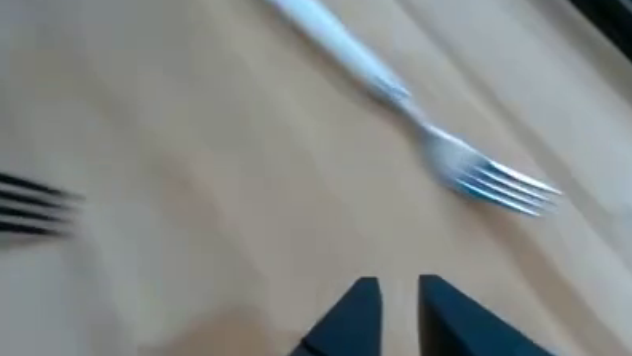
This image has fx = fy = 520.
The range from the camera to the spot at pixel (578, 345) is 19 cm.
The actual distance between the spot at pixel (406, 339) and the white-handled fork near (391, 90) is close to 11 cm.
Of the spot at pixel (458, 238) and the spot at pixel (219, 328), the camera is closer to the spot at pixel (219, 328).
Measured point to point, the spot at pixel (219, 328) and the spot at pixel (355, 157) are 9 cm apart.
Going straight from the spot at pixel (99, 224) to the spot at pixel (458, 238) covers 14 cm.
The white-handled fork near (391, 90) sits 24 cm from the camera.
The depth of the spot at pixel (355, 157) is 22 cm.
The distance separating the spot at pixel (0, 170) and the spot at pixel (578, 345) is roughly 23 cm.
